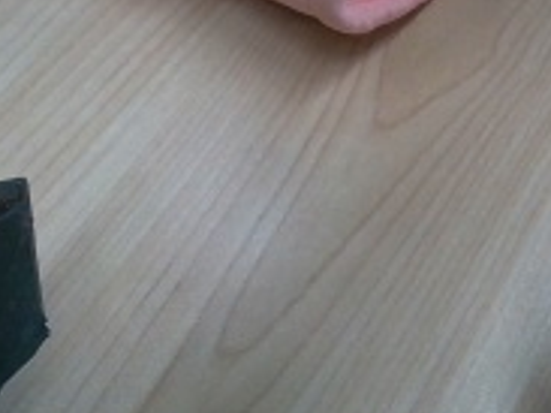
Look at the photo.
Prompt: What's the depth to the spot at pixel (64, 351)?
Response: 12.1 cm

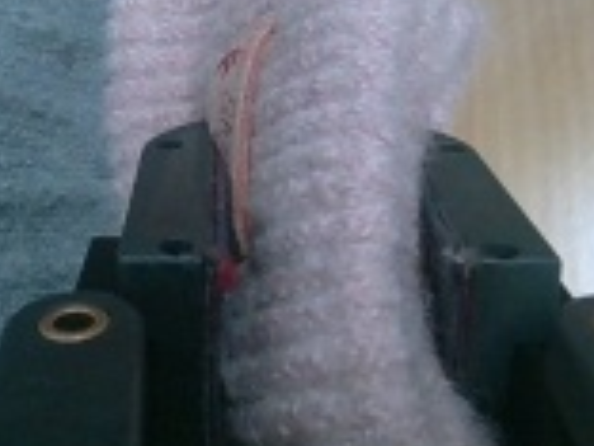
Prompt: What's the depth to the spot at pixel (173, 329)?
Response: 7.4 cm

